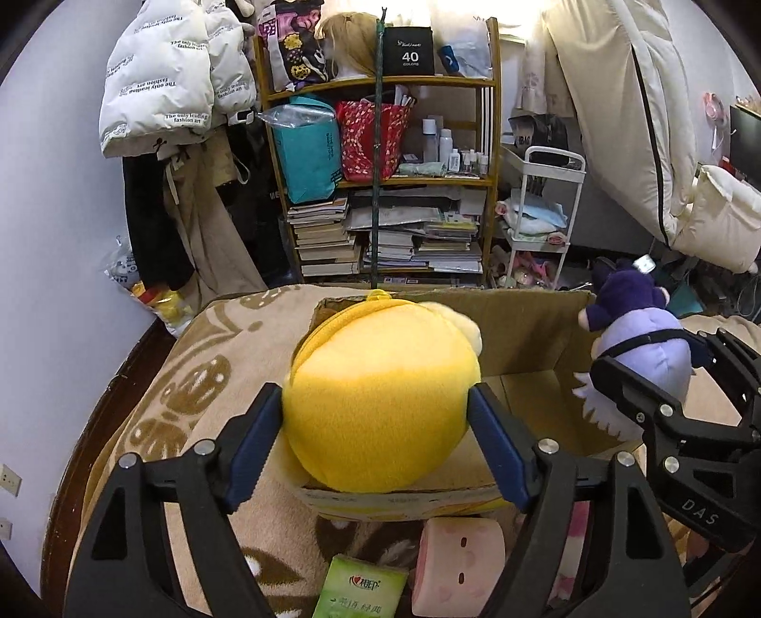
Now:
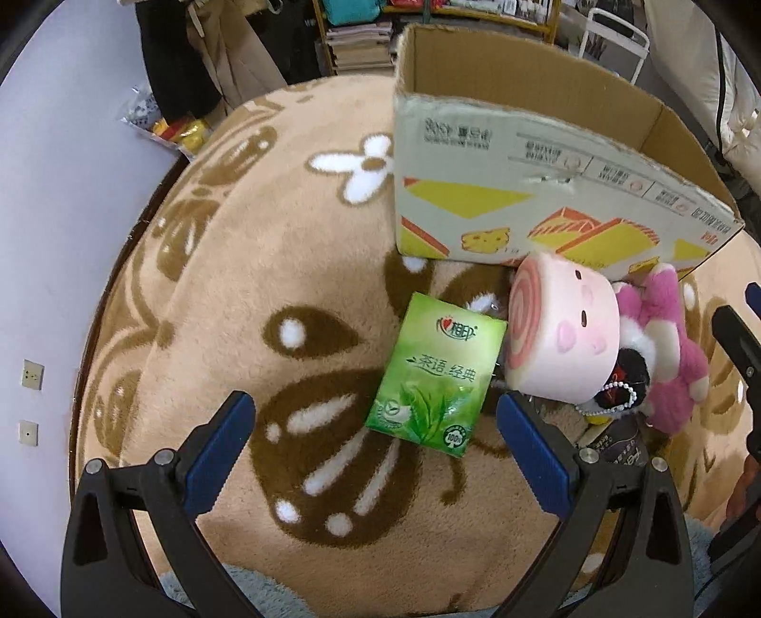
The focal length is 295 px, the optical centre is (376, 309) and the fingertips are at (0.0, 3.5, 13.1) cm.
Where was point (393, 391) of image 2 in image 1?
[322, 615]
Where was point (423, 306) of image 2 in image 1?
[340, 565]
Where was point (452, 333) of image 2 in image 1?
[361, 585]
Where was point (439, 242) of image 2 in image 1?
[352, 517]
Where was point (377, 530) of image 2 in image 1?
out of view
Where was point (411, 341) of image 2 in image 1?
[332, 588]
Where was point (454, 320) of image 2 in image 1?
[362, 577]
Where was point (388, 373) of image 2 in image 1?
[319, 603]
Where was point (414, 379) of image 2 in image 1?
[336, 611]
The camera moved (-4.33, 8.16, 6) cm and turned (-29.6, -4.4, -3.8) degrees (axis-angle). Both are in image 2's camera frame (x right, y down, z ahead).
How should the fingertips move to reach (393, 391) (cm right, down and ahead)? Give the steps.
In image 1: (322, 615)
Lens distortion: too large to triangulate
Depth by eye ≈ 13.7 cm
Right of the camera = (x − centre x) × depth ÷ focal length = (393 − 376) × 13.7 ÷ 295 = 0.8 cm
Down from the camera = (y − centre y) × depth ÷ focal length = (391 − 309) × 13.7 ÷ 295 = 3.8 cm
Offset = (right, down, depth) − fingertips = (0.8, 3.8, 13.7) − (0.0, 3.5, 13.1) = (0.8, 0.3, 0.6) cm
If I closed now, would that point be between the fingertips? maybe
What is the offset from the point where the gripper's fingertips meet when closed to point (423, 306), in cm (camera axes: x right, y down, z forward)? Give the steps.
In image 1: (340, 565)
Lens distortion: too large to triangulate
Depth by eye ≈ 14.5 cm
Right of the camera = (x − centre x) × depth ÷ focal length = (423 − 376) × 14.5 ÷ 295 = 2.3 cm
Down from the camera = (y − centre y) × depth ÷ focal length = (306 − 309) × 14.5 ÷ 295 = -0.1 cm
Offset = (right, down, depth) − fingertips = (2.3, -0.1, 14.5) − (0.0, 3.5, 13.1) = (2.3, -3.6, 1.4) cm
If I closed now, would that point be between the fingertips? no
